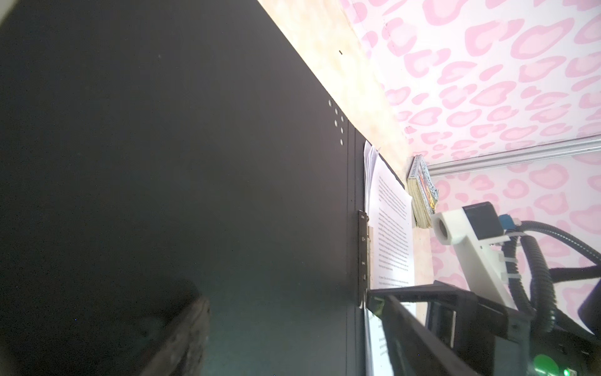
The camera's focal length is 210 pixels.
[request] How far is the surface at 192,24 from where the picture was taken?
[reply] Approx. 0.114 m.
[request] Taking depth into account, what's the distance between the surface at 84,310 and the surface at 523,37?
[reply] Approx. 0.624 m.
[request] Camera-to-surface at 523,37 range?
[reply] Approx. 0.367 m.
